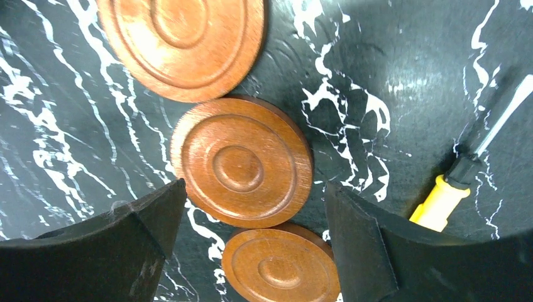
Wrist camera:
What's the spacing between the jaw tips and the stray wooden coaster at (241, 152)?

roughly 0.056 m

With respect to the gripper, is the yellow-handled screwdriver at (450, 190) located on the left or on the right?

My answer: right.

